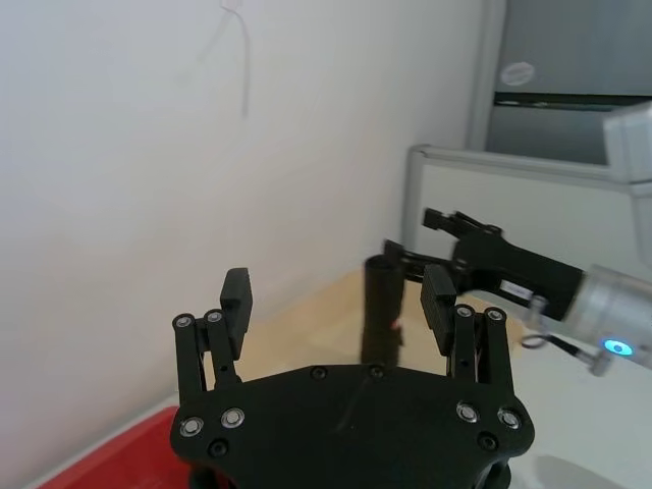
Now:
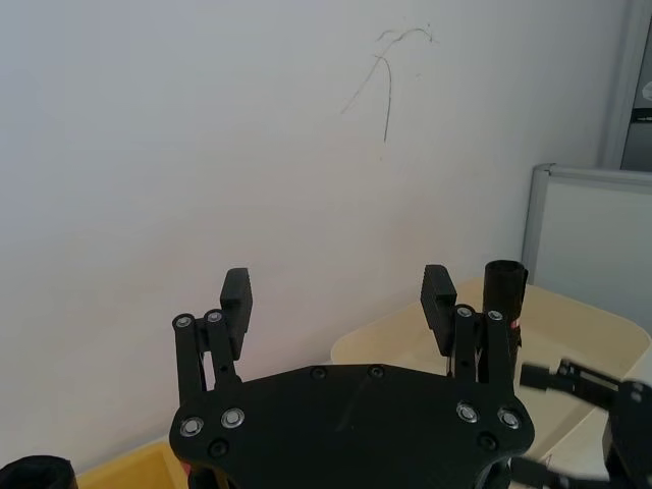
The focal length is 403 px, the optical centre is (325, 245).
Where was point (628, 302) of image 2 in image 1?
hidden
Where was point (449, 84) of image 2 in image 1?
[319, 53]
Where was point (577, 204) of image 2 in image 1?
[451, 186]
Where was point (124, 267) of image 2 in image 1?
out of view
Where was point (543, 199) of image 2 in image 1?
[420, 181]
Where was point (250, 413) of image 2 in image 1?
on the gripper
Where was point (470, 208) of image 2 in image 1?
[348, 193]
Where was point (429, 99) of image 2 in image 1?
[297, 69]
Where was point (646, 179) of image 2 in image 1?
[510, 162]
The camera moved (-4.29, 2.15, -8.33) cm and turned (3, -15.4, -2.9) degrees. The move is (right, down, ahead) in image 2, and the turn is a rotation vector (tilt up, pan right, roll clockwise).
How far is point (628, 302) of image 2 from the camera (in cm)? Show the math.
Match in image 1: hidden, so can't triangulate
Estimated depth ≈ 73.9 cm
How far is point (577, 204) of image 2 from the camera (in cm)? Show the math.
Match in image 1: (451, 186)
Lens distortion: small
Corrected for the turn = (451, 186) rotated by (-3, 15.4, 2.9) degrees = (586, 211)
Parallax in x = 586 - 577 = 9 px, too small to triangulate
Estimated depth ≈ 77.5 cm
